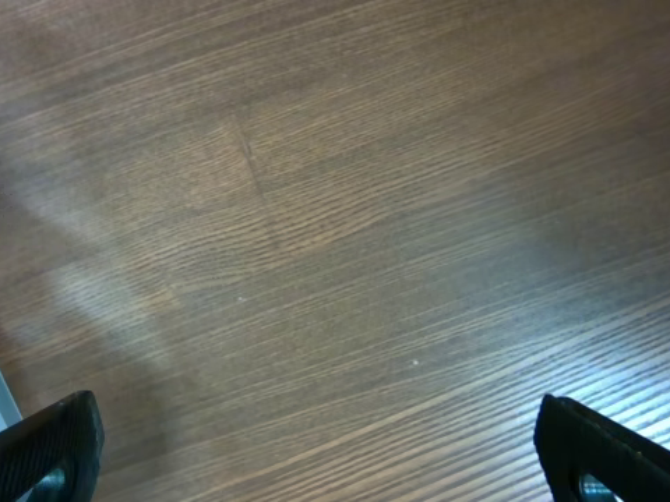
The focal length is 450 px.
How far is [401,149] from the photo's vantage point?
0.30 metres

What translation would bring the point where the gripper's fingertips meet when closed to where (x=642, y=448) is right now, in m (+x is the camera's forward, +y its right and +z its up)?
(-0.026, 0.048, 0.004)

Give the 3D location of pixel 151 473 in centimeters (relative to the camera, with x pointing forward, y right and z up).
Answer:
(28.6, -11.7, -14.2)

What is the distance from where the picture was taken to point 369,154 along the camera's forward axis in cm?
29.9

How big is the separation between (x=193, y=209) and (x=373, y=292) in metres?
0.13

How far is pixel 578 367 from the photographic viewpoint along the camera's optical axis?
11.81 inches

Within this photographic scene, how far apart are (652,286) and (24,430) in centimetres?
35.2

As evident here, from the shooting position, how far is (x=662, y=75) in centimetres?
31.0

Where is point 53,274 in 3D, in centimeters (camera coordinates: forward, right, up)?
(28.7, -18.1, -1.5)

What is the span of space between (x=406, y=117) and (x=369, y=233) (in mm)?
81

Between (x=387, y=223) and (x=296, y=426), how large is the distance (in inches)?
5.64

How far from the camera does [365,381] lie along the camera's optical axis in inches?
11.57

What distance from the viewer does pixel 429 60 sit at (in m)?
0.30

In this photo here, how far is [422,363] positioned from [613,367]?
129 mm

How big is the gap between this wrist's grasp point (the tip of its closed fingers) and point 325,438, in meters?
0.21

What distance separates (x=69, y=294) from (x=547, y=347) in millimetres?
313

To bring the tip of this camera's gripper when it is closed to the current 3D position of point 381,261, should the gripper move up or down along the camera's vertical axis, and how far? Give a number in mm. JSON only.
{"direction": "up", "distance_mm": 28}

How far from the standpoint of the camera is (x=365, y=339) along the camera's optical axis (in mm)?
295

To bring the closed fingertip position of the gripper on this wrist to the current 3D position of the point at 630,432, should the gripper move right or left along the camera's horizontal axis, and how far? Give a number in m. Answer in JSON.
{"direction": "right", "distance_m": 0.050}

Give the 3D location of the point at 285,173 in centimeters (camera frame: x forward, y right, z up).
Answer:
(29.6, -3.2, 5.1)

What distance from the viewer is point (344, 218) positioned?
0.974 ft

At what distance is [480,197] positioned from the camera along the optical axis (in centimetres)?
30.1
